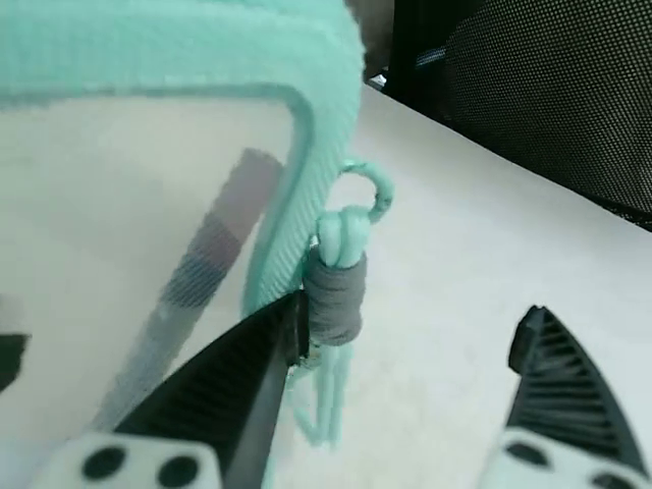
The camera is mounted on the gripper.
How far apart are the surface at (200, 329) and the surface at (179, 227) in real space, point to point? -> 82 mm
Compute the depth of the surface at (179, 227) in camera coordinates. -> 306 mm
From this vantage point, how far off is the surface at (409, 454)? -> 230 mm
